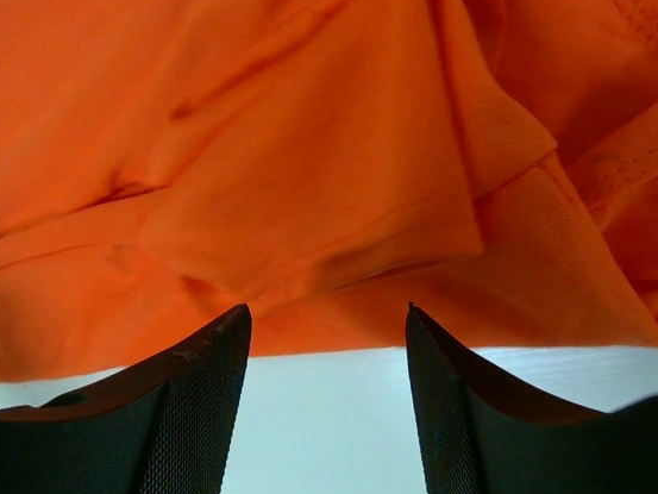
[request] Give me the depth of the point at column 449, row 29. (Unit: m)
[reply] about 0.134 meters
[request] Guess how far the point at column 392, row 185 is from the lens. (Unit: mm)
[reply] about 149 millimeters
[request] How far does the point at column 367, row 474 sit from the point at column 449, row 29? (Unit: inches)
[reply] about 7.7 inches
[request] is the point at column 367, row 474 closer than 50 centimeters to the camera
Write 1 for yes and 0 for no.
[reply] 1
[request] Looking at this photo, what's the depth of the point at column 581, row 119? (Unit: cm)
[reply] about 13.1 centimeters
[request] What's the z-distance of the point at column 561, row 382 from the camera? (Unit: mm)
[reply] about 159 millimeters
